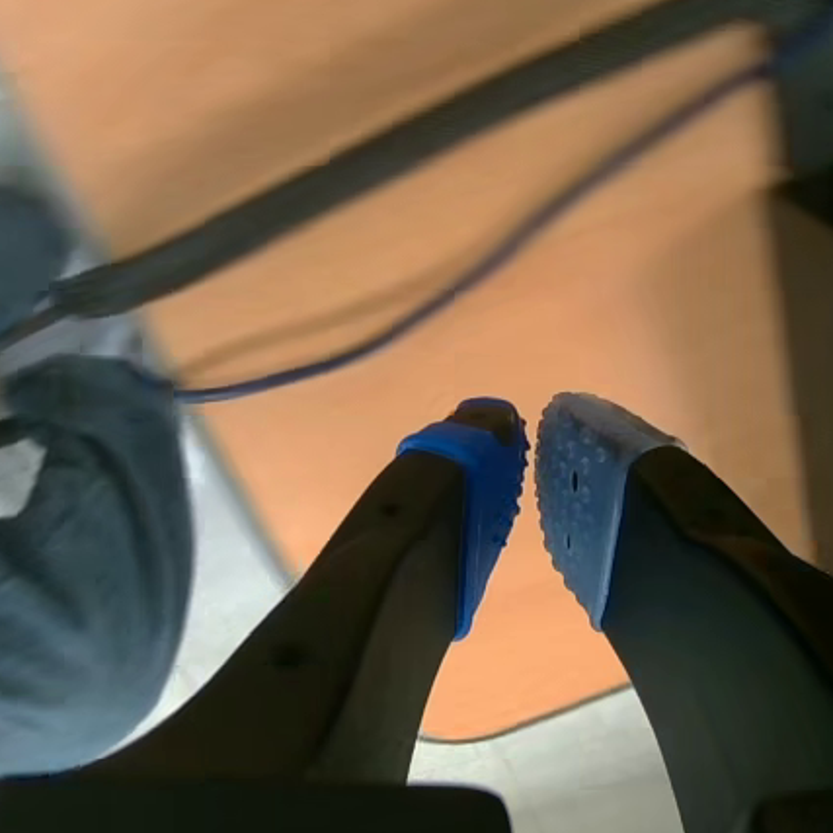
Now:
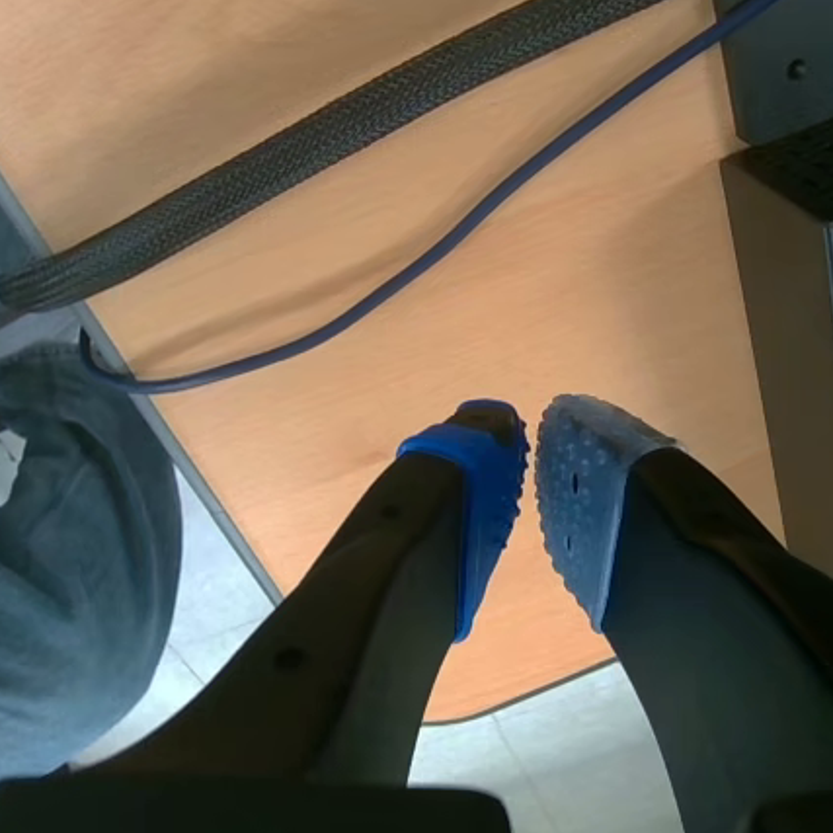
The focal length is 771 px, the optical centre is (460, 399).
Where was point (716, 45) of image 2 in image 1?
[761, 78]
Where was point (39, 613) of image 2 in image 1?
[53, 623]
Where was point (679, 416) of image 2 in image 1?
[718, 436]
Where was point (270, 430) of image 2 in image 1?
[309, 441]
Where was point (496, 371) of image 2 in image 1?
[534, 389]
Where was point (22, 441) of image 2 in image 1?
[40, 452]
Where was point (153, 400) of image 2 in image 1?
[195, 410]
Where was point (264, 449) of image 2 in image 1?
[302, 460]
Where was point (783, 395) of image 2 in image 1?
[817, 419]
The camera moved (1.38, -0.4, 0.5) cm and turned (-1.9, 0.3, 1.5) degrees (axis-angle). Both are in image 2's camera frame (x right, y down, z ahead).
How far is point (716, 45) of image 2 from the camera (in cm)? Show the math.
Match in image 1: (761, 78)
Lens distortion: small
Without the rotation = (761, 78) rotated by (1.9, -0.3, -1.5) degrees = (752, 40)
Shift in x = 752 - 716 = 36 px
Pixels from centre = 752 - 460 = 292 px
Depth = (focal length · move right - pixels from centre · move ahead) / shift = (771 · 1.38 - 292 · 0.5) / 36 = (1063.98 - 146) / 36 = 917.98 / 36 = 25.5 cm
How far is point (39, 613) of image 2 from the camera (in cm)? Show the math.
Match in image 1: (53, 623)
Lens distortion: small
Without the rotation = (53, 623) rotated by (1.9, -0.3, -1.5) degrees = (57, 607)
Shift in x = 57 - 39 = 18 px
Pixels from centre = 57 - 460 = -403 px
Depth = (focal length · move right - pixels from centre · move ahead) / shift = (771 · 1.38 - (-403) · 0.5) / 18 = (1063.98 - (-201.5)) / 18 = 1265.48 / 18 = 70.3 cm
